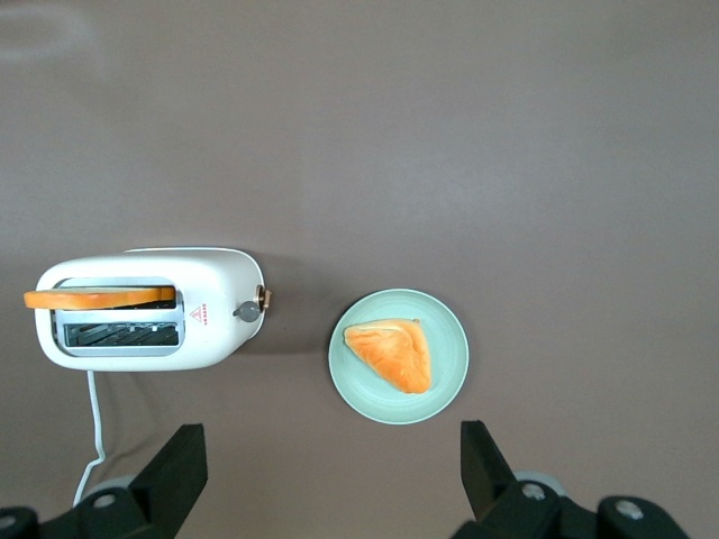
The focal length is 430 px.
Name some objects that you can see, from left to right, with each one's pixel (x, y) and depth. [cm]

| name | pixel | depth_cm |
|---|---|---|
| bread slice | [66, 298] | 40.3 |
| white toaster | [219, 302] | 47.6 |
| light green plate | [373, 398] | 63.9 |
| bread slice | [397, 350] | 59.6 |

